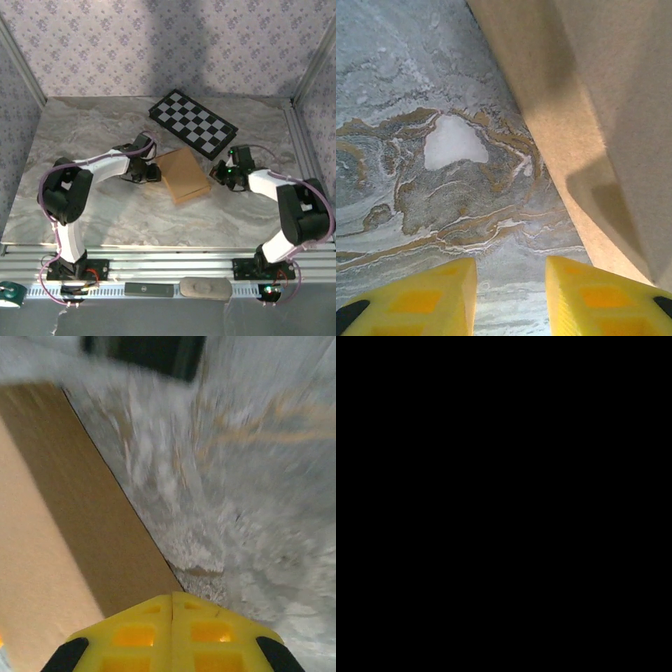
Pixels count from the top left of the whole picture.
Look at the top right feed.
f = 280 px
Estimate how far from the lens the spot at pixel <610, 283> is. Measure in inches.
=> 2.7 in
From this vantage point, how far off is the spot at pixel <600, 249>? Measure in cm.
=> 11.1 cm
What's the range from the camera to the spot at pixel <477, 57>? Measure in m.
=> 0.087 m
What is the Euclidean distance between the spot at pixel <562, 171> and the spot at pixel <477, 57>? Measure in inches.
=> 1.8 in
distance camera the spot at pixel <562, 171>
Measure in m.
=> 0.095 m
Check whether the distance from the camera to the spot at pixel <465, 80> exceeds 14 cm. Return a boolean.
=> False
